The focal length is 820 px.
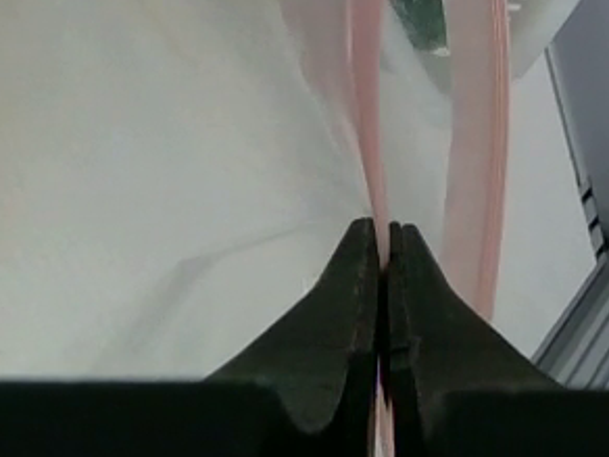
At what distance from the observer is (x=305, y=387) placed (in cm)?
7.6

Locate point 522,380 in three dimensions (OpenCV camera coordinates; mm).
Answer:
(21, 15, 79)

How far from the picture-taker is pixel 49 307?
33.5 cm

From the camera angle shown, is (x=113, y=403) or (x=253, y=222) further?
(x=253, y=222)

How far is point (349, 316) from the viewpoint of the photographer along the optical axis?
97 mm

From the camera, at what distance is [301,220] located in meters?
0.42

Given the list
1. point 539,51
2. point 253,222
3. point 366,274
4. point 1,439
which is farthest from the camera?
point 253,222

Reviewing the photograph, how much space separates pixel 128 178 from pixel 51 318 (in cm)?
6.2

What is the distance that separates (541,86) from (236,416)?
568 millimetres

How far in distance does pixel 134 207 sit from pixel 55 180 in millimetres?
37

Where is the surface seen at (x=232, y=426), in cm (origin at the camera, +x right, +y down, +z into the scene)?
(-0.3, 0.8, 3.4)

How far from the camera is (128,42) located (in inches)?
13.31

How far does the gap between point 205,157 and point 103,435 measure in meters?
0.34

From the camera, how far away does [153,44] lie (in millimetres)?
346

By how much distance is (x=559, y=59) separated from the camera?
60.7 centimetres

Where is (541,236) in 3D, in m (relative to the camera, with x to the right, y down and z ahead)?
(0.175, 0.006, 0.589)

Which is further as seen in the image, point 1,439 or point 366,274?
point 366,274

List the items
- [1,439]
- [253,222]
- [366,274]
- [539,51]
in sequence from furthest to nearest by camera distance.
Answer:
[253,222]
[539,51]
[366,274]
[1,439]

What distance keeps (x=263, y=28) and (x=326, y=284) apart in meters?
0.29

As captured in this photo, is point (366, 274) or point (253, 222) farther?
point (253, 222)

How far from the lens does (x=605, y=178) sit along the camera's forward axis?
2.280ft

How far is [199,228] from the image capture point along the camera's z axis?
37.8cm
